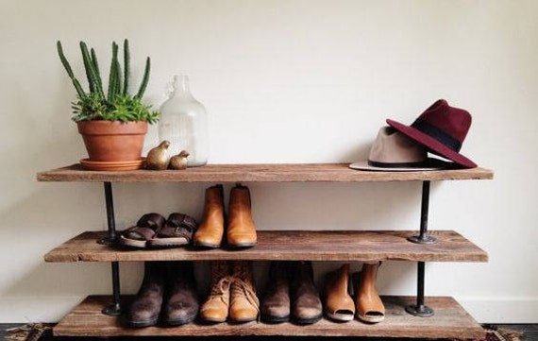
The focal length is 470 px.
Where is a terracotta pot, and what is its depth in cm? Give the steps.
Location: (113, 140)
Opposite edges: (82, 137), (142, 141)
Apparent size = √((142 − 82)² + (141 − 137)²) = 60 px
Actual size ≈ 18.9 cm
Depth = focal length × actual size / apparent size = 470 × 18.9 / 60 = 148.1 cm
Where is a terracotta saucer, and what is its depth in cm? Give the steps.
Location: (112, 164)
Opposite edges: (81, 164), (142, 163)
Apparent size = √((142 − 81)² + (164 − 163)²) = 61 px
Actual size ≈ 19.2 cm
Depth = focal length × actual size / apparent size = 470 × 19.2 / 61 = 147.9 cm
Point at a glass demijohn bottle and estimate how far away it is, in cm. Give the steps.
Location: (184, 123)
Opposite edges: (174, 76), (194, 166)
Apparent size = √((194 − 174)² + (166 − 76)²) = 92 px
Actual size ≈ 32.8 cm
Depth = focal length × actual size / apparent size = 470 × 32.8 / 92 = 167.6 cm
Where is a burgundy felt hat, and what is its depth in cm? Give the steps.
Location: (440, 130)
Opposite edges: (387, 119), (476, 164)
Apparent size = √((476 − 387)² + (164 − 119)²) = 100 px
Actual size ≈ 31.0 cm
Depth = focal length × actual size / apparent size = 470 × 31.0 / 100 = 145.7 cm
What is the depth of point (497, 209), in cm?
169.9
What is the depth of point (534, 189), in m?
1.68
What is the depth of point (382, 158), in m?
1.47
